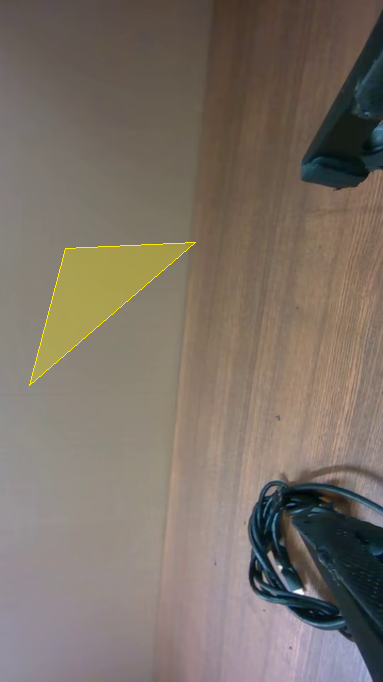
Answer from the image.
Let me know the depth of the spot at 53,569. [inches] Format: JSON {"result_in": 25.1}
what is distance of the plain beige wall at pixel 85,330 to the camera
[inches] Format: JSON {"result_in": 22.9}
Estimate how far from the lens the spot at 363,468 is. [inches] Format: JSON {"result_in": 11.7}
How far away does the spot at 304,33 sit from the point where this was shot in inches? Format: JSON {"result_in": 14.4}
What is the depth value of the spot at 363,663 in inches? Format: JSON {"result_in": 11.6}
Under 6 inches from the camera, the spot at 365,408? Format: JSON {"result": false}
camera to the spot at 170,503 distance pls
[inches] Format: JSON {"result_in": 27.3}
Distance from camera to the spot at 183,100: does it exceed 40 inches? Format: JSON {"result": false}
